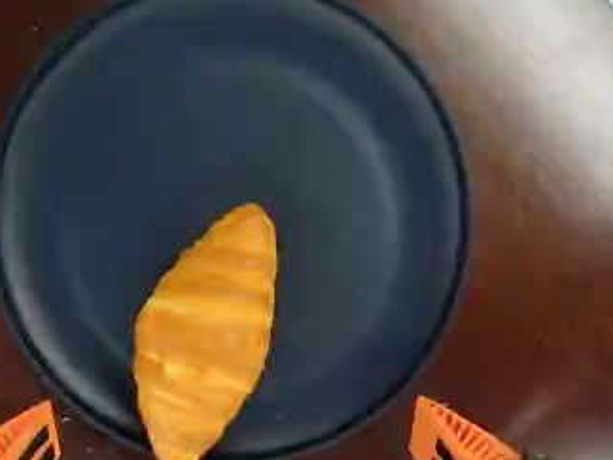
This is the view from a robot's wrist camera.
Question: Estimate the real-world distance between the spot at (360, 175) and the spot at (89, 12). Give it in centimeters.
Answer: 16.0cm

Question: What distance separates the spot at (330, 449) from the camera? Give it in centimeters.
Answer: 25.9cm

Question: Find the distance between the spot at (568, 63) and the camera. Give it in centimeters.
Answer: 29.1cm

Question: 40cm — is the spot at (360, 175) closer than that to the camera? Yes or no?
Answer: yes

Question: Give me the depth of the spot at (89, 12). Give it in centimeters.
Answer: 23.4cm

